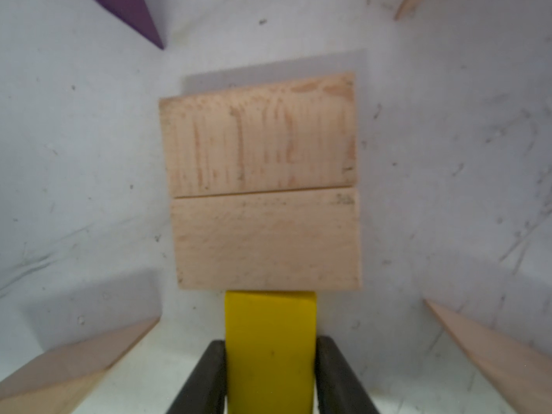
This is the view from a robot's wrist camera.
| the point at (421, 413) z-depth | 9.7cm |
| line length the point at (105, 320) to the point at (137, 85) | 9.2cm |
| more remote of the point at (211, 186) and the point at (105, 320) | The point at (105, 320) |
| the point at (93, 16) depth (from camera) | 9.6cm |
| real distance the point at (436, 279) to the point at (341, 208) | 4.3cm |
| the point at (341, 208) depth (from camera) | 7.8cm |
